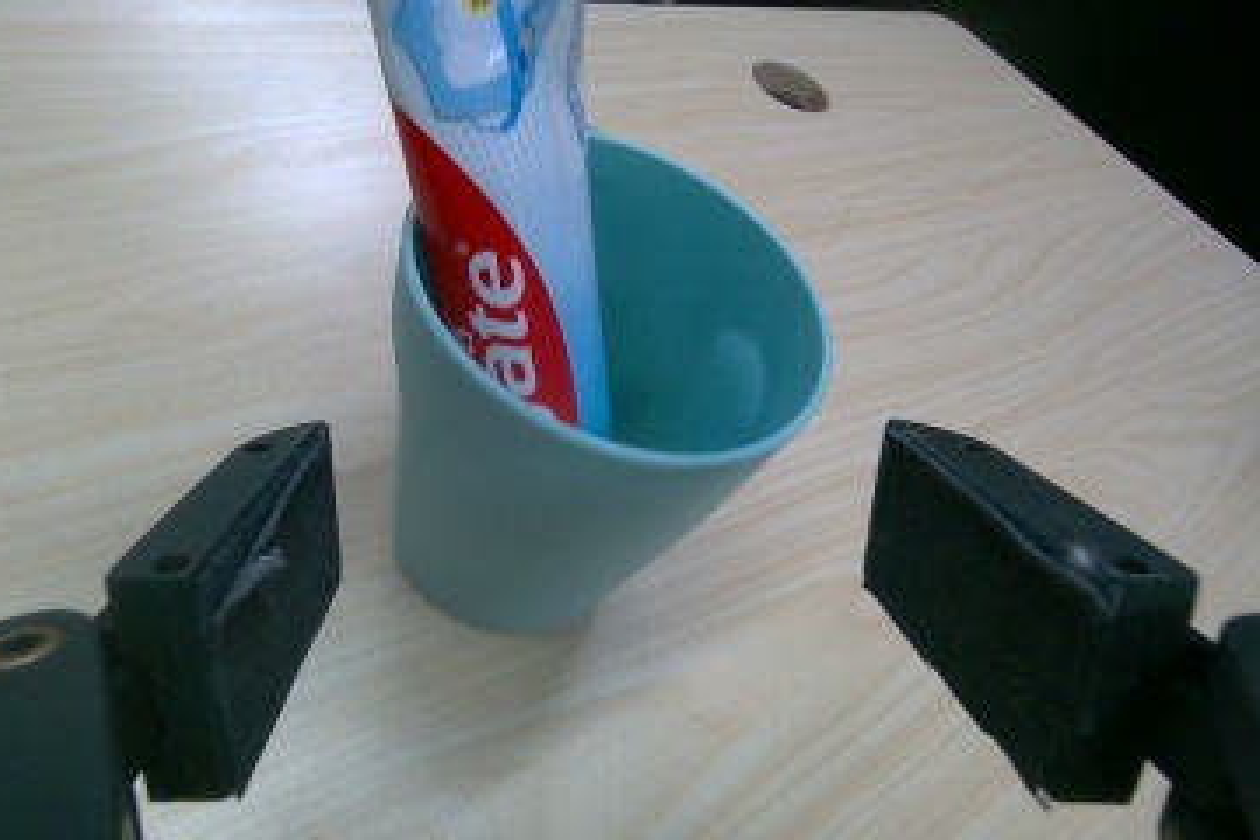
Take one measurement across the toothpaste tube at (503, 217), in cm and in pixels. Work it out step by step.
True size ≈ 3.2 cm
Opposite edges: (418, 223), (589, 212)
Apparent size = √((589 − 418)² + (223 − 212)²) = 171 px
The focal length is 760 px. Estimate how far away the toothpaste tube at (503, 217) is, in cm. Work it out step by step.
Depth = focal length × true size ÷ apparent size = 760 × 3.2 ÷ 171 = 14.2 cm
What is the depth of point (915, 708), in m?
0.225
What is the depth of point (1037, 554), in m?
0.070
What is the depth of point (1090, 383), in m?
0.350
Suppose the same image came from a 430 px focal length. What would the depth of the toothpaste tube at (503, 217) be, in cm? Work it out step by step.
Depth = focal length × true size ÷ apparent size = 430 × 3.2 ÷ 171 = 8.0 cm
